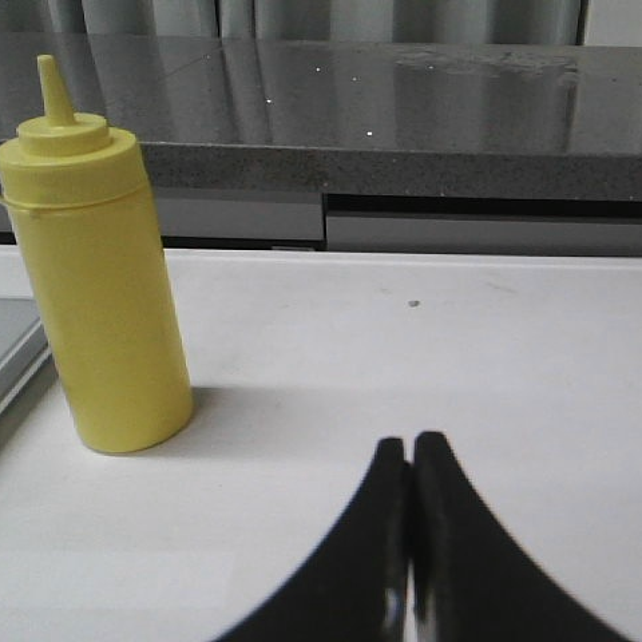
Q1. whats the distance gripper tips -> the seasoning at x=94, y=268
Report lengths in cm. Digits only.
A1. 24.4

